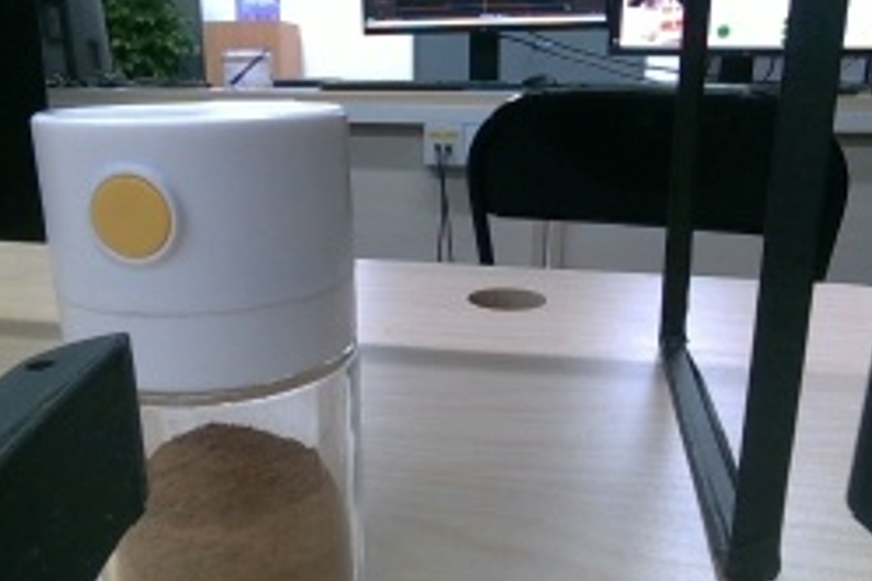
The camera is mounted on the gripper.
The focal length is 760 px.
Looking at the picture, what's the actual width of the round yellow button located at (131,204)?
About 1.4 centimetres
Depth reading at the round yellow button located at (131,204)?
About 12.6 centimetres
